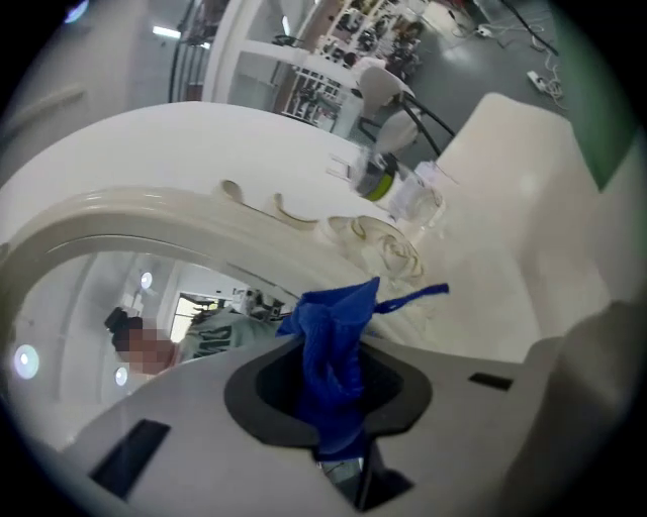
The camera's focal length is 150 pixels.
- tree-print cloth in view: No.
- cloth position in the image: 332,348
